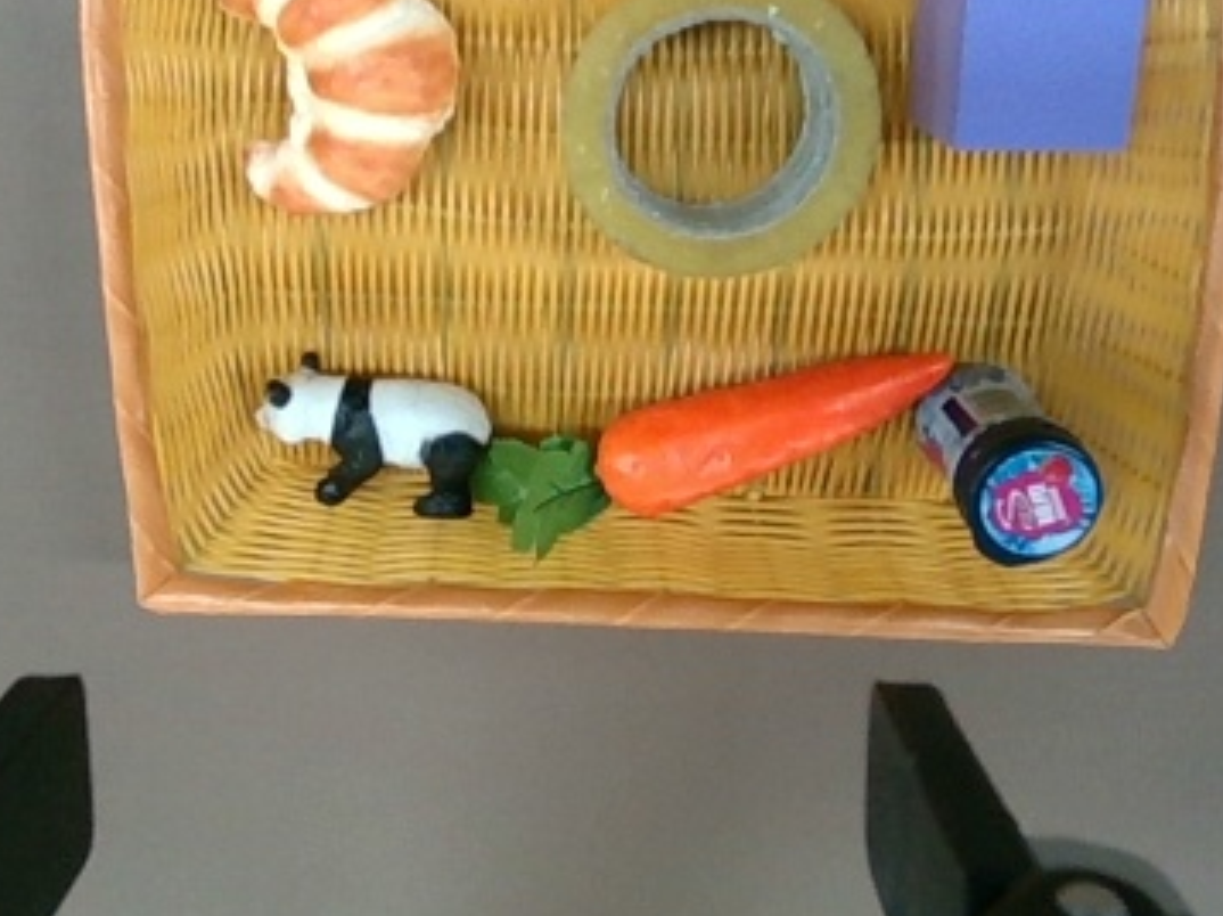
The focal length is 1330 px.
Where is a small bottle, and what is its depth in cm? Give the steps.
Pixel: (1023, 476)
Edges: (955, 489), (1063, 431)
Apparent size = √((1063 - 955)² + (489 - 431)²) = 123 px
Real size ≈ 4.2 cm
Distance = focal length · real size / apparent size = 1330 · 4.2 / 123 = 45.4 cm
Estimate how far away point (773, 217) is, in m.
0.48
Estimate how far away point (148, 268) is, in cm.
48.5
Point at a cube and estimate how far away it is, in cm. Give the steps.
Pixel: (1023, 49)
Edges: (917, 51), (1139, 63)
Apparent size = √((1139 - 917)² + (63 - 51)²) = 222 px
Real size ≈ 7.4 cm
Distance = focal length · real size / apparent size = 1330 · 7.4 / 222 = 44.3 cm
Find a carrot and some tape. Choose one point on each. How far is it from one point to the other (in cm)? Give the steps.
Carrot: pixel (667, 452), depth ≈ 50.8 cm
Tape: pixel (760, 230), depth ≈ 47.2 cm
Difference across the image ≈ 8.9 cm
Depth difference = 50.8 - 47.2 = 3.6 cm
Straight-line distance = √(difference across the image² + depth difference²) = √(8.9² + 3.6²) = 9.6 cm
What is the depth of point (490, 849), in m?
0.60
